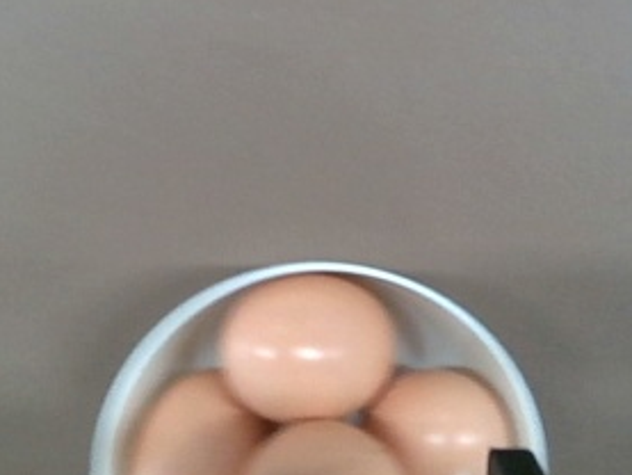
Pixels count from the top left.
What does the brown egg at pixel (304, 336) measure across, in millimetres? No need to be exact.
Approx. 46 millimeters
